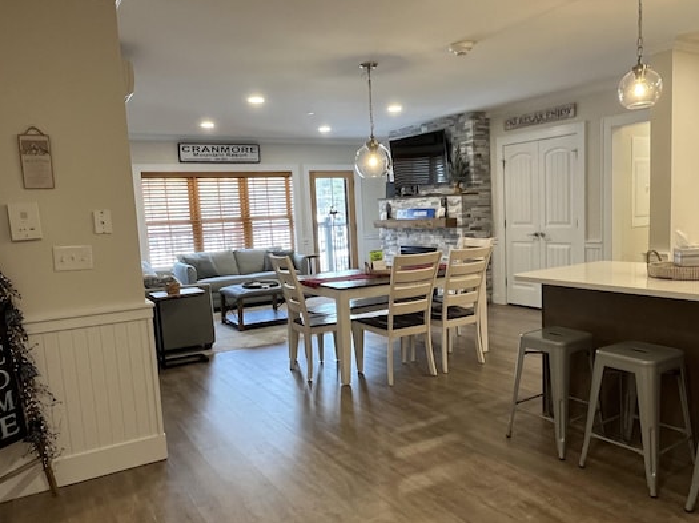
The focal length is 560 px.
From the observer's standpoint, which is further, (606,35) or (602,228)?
(602,228)

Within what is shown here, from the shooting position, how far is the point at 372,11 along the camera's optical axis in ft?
10.8

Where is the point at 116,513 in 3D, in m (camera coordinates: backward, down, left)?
(-2.54, 1.13, 1.04)

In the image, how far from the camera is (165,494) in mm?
2683

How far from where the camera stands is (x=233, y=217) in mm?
8718

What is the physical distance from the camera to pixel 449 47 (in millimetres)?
4069

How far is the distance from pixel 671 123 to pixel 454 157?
3.20 m

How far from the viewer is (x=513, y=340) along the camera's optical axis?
5.19m

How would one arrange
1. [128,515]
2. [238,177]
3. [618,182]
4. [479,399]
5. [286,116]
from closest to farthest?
[128,515], [479,399], [618,182], [286,116], [238,177]

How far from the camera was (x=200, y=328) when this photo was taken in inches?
205

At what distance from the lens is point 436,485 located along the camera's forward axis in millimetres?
2590

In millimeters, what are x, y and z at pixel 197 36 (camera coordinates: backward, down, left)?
(-3650, -1431, 962)

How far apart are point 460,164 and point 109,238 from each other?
5.06 m

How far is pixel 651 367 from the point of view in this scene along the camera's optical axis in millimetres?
2317

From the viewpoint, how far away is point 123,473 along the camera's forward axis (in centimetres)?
293

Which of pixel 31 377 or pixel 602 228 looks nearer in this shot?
pixel 31 377

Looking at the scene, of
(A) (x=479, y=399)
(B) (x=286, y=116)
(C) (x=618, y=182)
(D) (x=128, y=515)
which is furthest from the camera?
(B) (x=286, y=116)

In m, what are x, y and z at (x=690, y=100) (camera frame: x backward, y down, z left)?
(-4.29, -1.27, -2.68)

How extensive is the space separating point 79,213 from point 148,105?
11.0 ft

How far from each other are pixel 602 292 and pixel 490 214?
4381 mm

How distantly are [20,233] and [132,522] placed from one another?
1408 mm

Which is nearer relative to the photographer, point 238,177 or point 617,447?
point 617,447

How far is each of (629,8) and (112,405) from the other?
3743 millimetres
